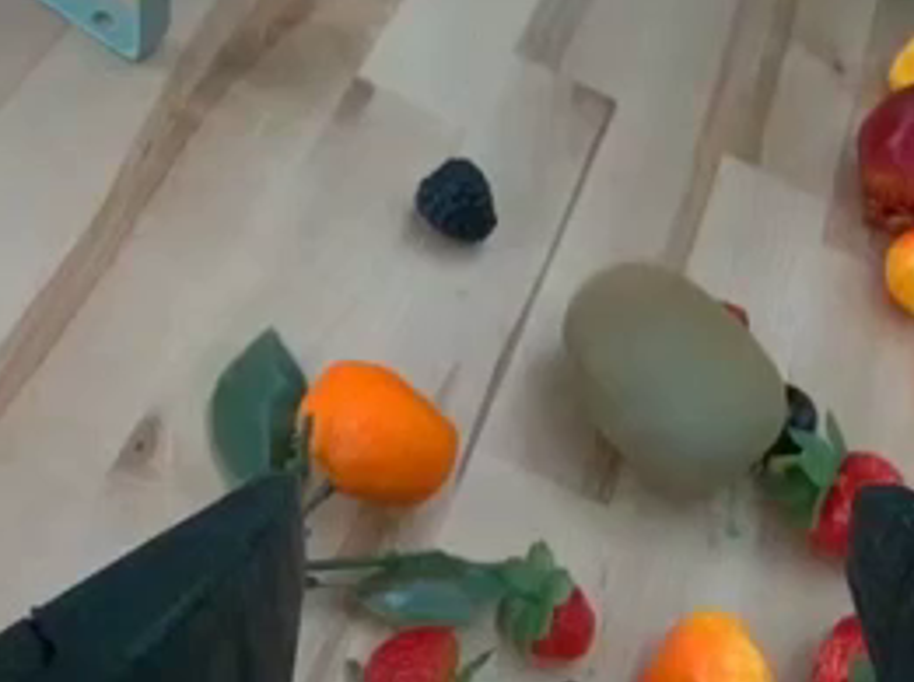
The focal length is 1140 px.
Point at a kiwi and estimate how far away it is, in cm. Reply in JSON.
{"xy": [674, 372], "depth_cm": 31.9}
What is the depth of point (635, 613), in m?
0.320
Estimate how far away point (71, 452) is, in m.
0.301
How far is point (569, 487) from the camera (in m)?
0.334
